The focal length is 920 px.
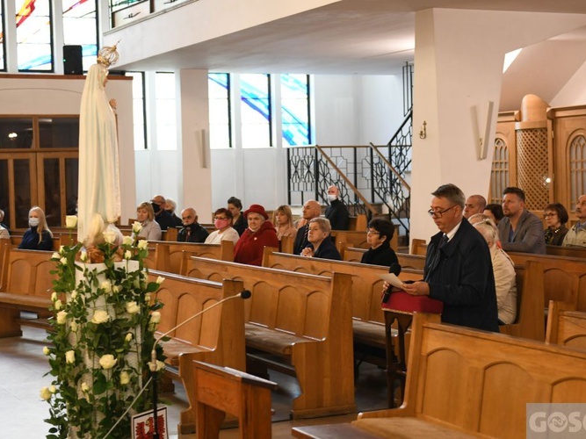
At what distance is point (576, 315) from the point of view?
4.33 m

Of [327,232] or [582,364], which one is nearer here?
[582,364]

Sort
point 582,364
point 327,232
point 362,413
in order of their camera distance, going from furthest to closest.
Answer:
point 327,232 → point 362,413 → point 582,364

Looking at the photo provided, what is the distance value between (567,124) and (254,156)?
9.15 meters

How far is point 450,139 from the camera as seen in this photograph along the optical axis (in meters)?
10.7

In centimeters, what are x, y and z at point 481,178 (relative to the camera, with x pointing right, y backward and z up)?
(227, -1097, 49)

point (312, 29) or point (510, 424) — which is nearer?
point (510, 424)

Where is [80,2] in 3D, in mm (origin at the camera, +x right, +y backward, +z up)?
(-4599, -19919, 4705)

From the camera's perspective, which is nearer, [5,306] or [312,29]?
[5,306]

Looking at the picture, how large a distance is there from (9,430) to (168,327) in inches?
56.0

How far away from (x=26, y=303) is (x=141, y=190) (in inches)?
457

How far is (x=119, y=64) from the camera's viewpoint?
16.3 meters

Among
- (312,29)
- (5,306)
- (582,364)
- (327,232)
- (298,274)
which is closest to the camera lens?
(582,364)

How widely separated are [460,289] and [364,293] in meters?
2.27

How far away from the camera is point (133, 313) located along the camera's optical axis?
4.93 m

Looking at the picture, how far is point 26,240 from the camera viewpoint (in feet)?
39.5

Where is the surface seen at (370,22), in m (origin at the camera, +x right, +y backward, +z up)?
(0.99, -11.67, 2.51)

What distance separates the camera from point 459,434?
4125 millimetres

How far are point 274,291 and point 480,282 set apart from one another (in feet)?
8.31

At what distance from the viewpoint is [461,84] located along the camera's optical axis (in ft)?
35.3

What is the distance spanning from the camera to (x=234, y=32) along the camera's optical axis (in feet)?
41.1

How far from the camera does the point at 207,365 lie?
4515 mm

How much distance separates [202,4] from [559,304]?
1000 centimetres
